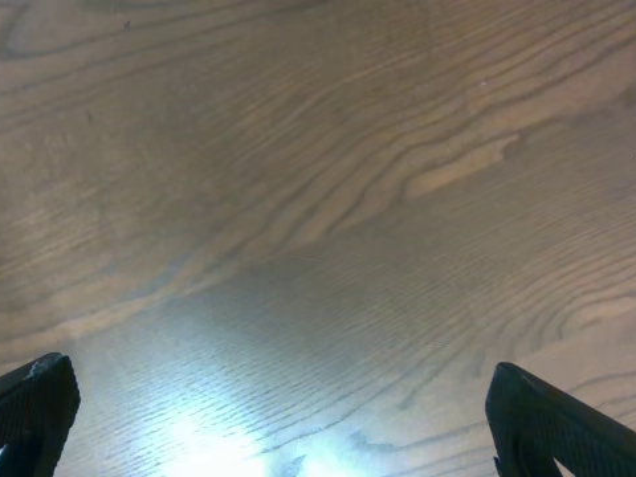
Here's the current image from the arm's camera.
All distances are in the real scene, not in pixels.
Q: The spot at pixel <357, 429> and the spot at pixel <143, 125>: distance?
A: 0.339 m
Q: What is the depth value of the spot at pixel <235, 48>?
A: 0.371 m
Q: What's the camera depth reading for the spot at pixel <263, 143>?
A: 0.379 m
Q: Estimate, in the real 3D scene, the distance from the spot at pixel <194, 277> to the spot at pixel <263, 143>.
A: 0.134 m
